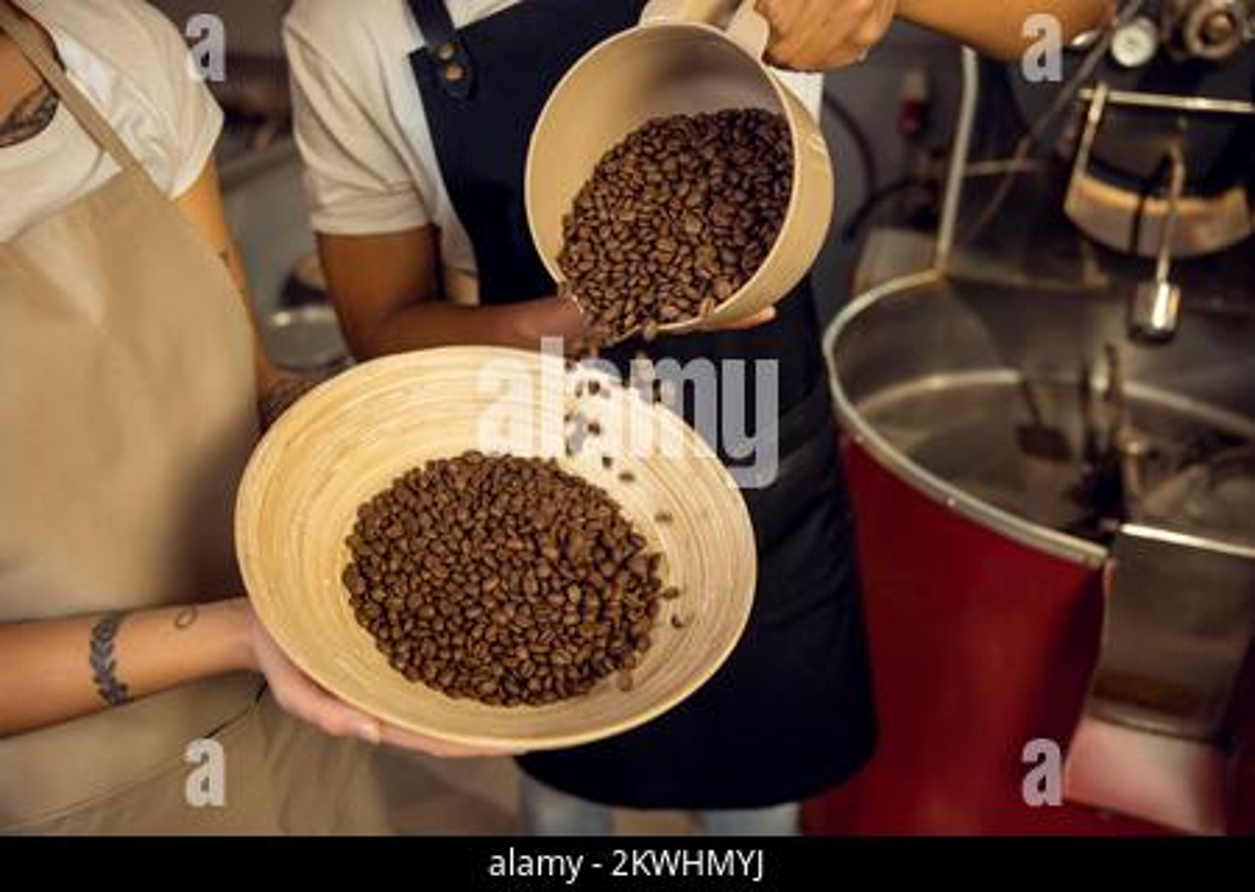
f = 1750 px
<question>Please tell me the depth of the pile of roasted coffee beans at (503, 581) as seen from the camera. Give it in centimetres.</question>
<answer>100.4</answer>
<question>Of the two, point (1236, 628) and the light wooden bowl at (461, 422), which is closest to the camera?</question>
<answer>light wooden bowl at (461, 422)</answer>
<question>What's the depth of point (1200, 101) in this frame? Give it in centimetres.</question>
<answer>127.8</answer>
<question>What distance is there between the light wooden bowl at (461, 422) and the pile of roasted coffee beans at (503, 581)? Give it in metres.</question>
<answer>0.100</answer>
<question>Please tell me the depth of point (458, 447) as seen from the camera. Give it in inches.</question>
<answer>41.0</answer>
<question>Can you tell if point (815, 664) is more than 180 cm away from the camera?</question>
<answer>No.</answer>
